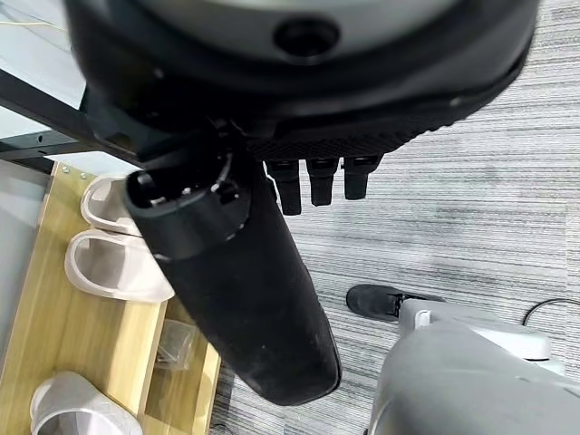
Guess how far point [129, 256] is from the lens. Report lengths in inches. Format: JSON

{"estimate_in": 16.2}

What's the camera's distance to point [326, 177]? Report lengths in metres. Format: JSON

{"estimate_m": 0.127}

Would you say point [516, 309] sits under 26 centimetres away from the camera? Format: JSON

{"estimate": false}

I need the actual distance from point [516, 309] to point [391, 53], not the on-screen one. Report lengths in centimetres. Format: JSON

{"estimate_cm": 66.0}

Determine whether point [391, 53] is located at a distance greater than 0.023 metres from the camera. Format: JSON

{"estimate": true}

